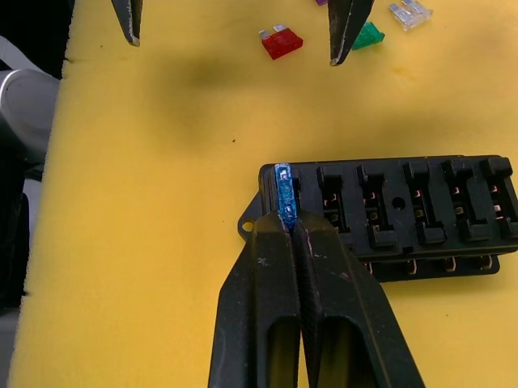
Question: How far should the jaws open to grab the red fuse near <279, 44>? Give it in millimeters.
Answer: about 17 millimeters

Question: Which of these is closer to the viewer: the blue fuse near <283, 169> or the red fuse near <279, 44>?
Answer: the blue fuse

